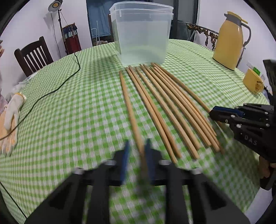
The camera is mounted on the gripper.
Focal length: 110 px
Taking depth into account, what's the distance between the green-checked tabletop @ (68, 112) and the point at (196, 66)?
approximately 37.0 cm
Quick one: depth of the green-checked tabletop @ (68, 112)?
approximately 16.4 cm
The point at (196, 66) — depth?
approximately 27.6 cm
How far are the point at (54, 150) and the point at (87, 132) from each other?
approximately 6.6 cm
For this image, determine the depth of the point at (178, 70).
approximately 24.5 cm
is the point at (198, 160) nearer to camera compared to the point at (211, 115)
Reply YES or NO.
YES
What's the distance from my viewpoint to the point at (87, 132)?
approximately 14.0 cm
